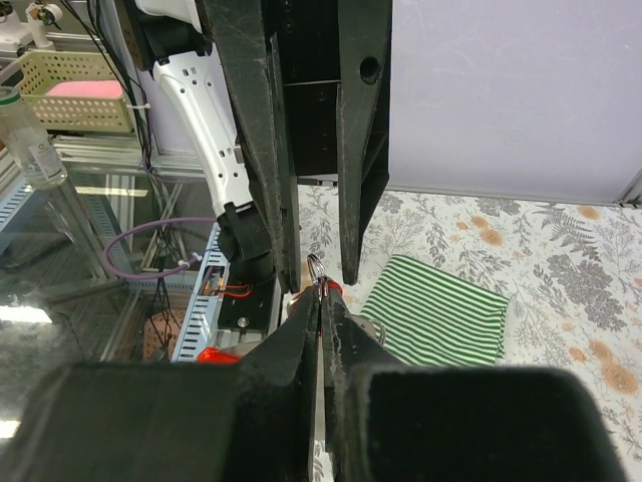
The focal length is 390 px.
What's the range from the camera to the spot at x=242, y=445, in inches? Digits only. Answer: 1.2
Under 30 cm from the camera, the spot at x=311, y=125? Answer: yes
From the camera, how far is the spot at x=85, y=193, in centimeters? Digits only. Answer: 72.4
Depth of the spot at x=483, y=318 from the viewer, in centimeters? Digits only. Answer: 55.9
